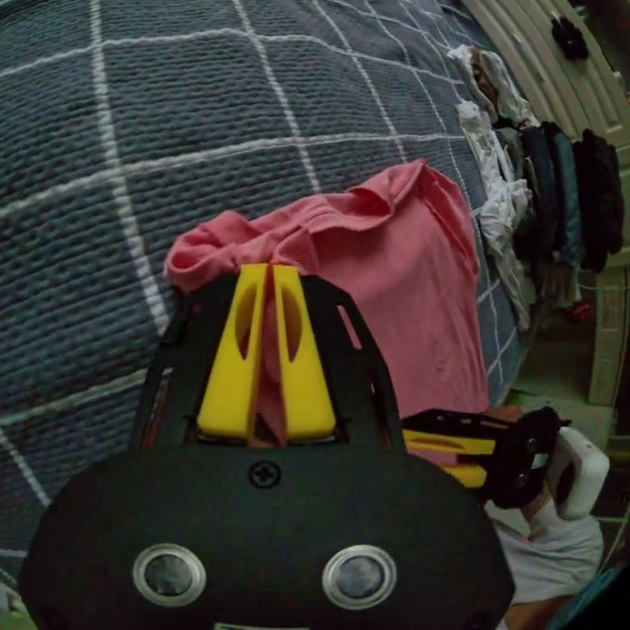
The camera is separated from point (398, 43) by 327 millimetres.
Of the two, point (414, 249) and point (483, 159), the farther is point (483, 159).
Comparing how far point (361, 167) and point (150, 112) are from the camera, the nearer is point (150, 112).
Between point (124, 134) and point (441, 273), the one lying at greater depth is point (441, 273).
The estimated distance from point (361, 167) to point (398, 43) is 363 millimetres.
